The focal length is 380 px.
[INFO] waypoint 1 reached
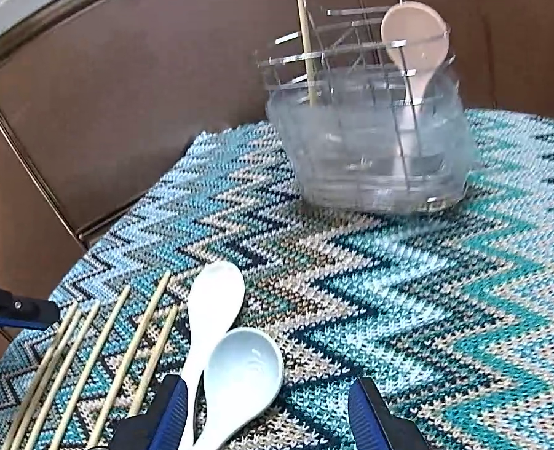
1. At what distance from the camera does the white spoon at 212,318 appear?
24.4 cm
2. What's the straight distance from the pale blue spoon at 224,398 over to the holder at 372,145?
18.3 cm
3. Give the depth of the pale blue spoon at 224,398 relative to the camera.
19.0 cm
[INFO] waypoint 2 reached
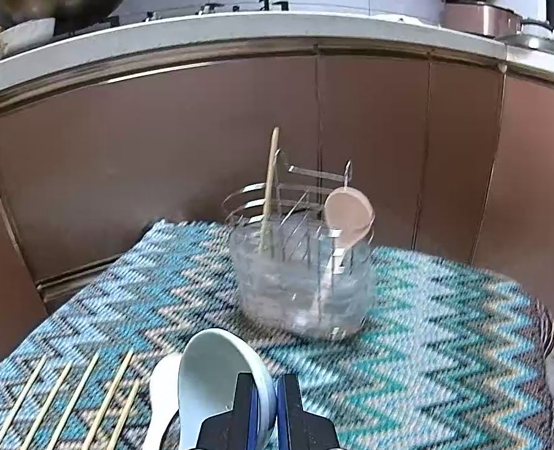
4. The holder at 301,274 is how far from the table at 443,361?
17.0 cm
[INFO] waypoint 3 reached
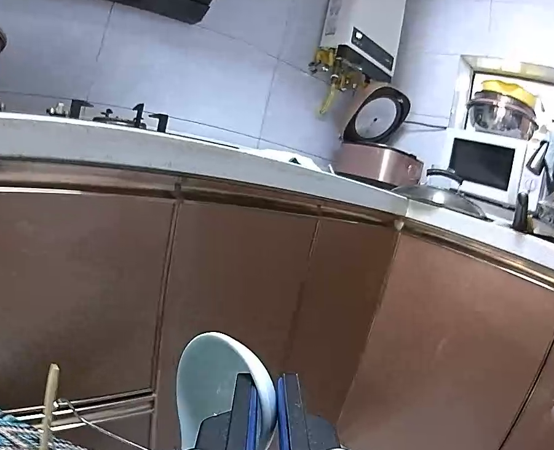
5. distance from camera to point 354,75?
140.3 cm
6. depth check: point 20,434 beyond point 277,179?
Nope
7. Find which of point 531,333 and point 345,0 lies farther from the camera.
Point 345,0
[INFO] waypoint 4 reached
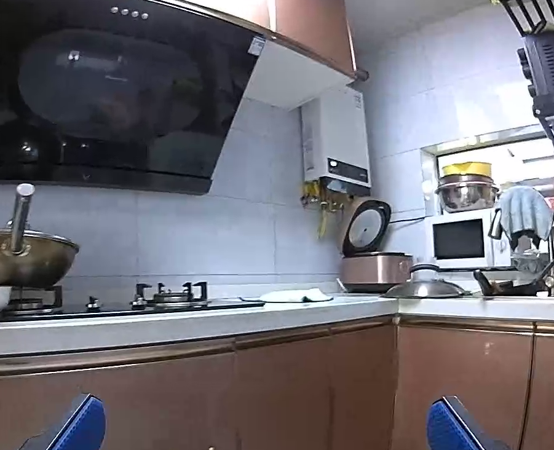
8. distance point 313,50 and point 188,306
98.9 cm
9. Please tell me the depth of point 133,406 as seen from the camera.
58.9 cm
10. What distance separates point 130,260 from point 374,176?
127.3 cm
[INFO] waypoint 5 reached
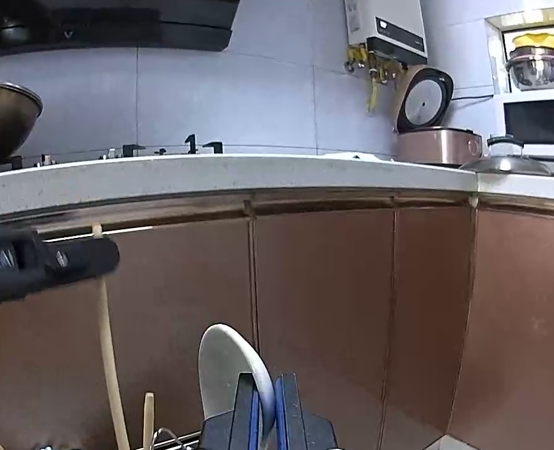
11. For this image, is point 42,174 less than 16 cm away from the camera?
Nope
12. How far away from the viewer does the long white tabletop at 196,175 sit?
44.5 cm
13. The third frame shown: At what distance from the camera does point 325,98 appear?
141.8 cm
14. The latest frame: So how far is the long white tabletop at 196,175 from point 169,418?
32.2 cm
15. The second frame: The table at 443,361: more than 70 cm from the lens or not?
Nope
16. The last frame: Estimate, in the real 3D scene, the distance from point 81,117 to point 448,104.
129.8 cm
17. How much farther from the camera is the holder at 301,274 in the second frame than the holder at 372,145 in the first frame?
9.8 cm
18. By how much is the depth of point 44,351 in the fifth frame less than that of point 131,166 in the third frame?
7.6 cm
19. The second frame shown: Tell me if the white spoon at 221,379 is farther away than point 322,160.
Nope
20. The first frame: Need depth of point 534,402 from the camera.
13.8 cm
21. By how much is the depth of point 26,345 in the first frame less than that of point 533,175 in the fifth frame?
38.4 cm
